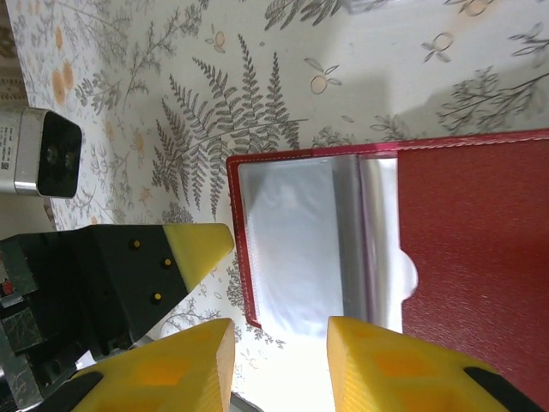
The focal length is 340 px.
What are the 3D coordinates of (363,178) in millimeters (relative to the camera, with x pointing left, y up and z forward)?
(-35, 11, 137)

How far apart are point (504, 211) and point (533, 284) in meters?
0.024

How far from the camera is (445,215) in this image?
11.6cm

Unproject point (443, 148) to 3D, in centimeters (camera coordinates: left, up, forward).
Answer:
(-5.7, 1.9, 11.3)

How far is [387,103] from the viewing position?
130mm

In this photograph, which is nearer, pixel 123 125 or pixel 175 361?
pixel 175 361

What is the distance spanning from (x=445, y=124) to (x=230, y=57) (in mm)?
120

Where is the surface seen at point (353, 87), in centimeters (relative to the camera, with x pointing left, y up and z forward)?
(-3.2, 4.9, 13.8)

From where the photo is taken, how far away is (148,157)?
268 millimetres

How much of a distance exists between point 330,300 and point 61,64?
38.8 cm

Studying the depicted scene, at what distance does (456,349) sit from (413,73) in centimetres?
10.3

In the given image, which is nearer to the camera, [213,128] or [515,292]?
[515,292]

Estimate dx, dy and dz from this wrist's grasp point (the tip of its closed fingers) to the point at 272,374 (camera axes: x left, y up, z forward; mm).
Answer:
(4, -73, 121)

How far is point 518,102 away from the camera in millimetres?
102

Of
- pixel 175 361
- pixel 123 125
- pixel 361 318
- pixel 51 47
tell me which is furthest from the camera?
pixel 51 47

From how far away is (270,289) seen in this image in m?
0.178

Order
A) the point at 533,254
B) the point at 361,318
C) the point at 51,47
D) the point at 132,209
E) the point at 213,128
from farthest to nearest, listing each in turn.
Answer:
1. the point at 51,47
2. the point at 132,209
3. the point at 213,128
4. the point at 361,318
5. the point at 533,254

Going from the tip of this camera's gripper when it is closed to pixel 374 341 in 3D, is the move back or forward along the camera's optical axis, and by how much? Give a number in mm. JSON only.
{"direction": "back", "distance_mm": 19}

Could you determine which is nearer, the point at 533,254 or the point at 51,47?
the point at 533,254

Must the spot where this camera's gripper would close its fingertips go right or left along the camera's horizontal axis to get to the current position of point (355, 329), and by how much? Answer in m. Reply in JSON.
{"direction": "right", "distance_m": 0.018}

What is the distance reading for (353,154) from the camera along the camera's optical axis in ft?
0.453

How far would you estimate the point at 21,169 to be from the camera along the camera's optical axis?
154 mm

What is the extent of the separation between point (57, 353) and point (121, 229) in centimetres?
5.8

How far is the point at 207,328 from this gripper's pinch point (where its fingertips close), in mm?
22

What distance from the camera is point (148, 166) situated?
0.888 feet

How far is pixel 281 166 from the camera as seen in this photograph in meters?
0.156

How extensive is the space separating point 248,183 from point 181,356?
112 mm
